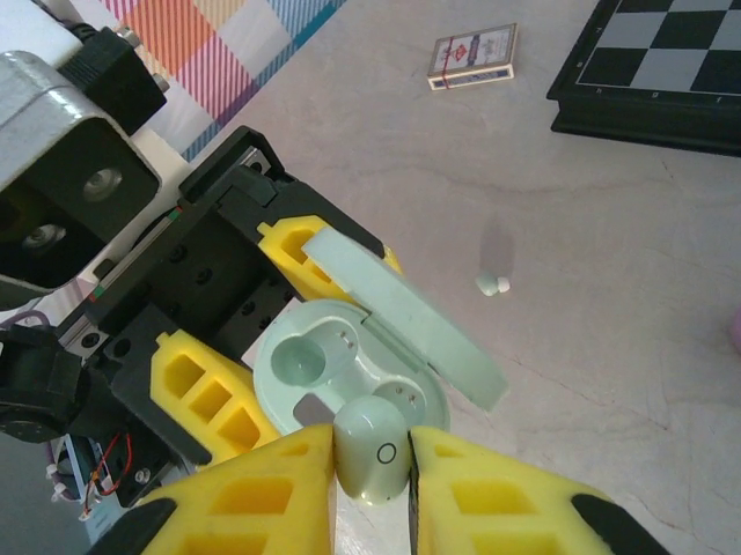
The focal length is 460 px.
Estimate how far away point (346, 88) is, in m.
0.570
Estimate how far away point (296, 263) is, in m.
0.138
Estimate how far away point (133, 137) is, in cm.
13.4
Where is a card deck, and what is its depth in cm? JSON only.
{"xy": [472, 54], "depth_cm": 47.2}
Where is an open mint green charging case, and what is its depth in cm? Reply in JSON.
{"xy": [334, 368], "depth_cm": 12.5}
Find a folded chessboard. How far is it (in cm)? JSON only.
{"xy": [660, 69], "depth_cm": 34.4}
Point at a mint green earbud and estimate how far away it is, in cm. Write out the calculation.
Pixel: (373, 449)
Edges: (371, 395), (375, 503)
Span in the image = sqrt((375 - 371)**2 + (503 - 395)**2) = 108 px
Physical span ~ 2.0 cm
Distance = focal length * physical span / span in the image = 460 * 2.0 / 108 = 8.5 cm
